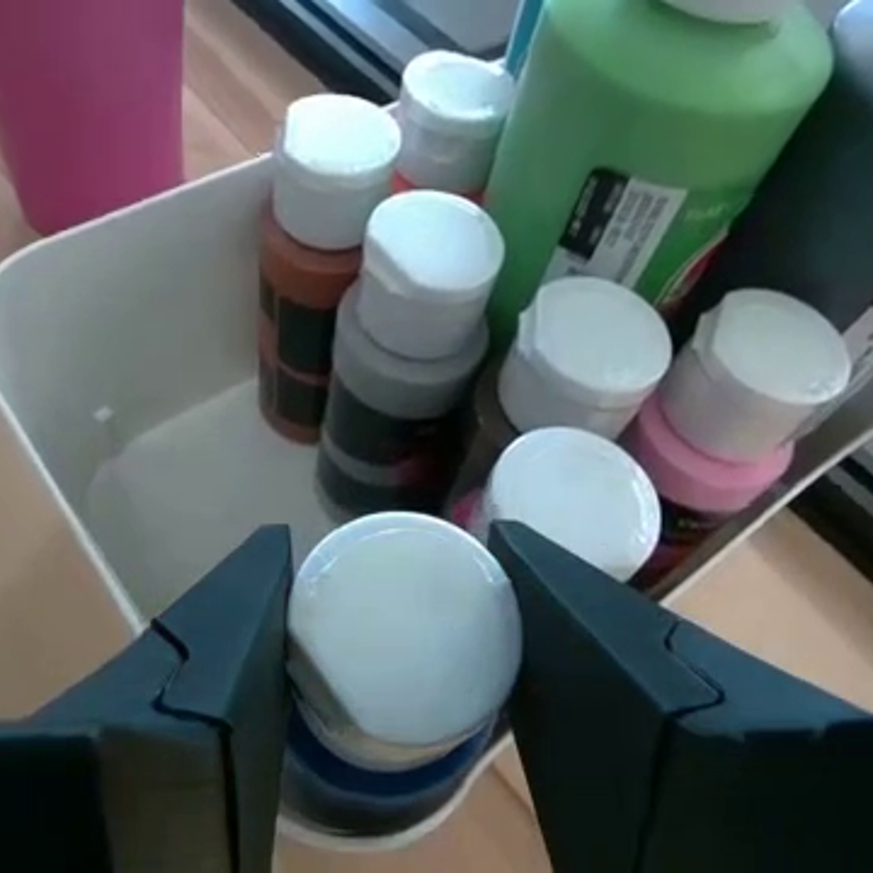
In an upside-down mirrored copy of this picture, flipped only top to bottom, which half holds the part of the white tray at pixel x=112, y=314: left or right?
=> left
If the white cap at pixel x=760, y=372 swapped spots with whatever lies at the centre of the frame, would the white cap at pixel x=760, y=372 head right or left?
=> left
